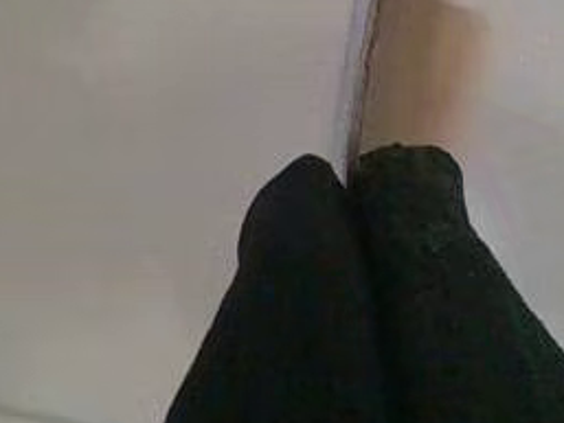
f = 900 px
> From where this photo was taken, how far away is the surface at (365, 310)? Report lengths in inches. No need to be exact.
3
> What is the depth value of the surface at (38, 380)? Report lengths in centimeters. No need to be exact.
61
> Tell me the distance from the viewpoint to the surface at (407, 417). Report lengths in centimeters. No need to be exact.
6
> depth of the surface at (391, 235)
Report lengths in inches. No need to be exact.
3
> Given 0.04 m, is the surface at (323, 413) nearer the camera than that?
No.
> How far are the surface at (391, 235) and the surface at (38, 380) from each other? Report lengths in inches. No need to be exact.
22
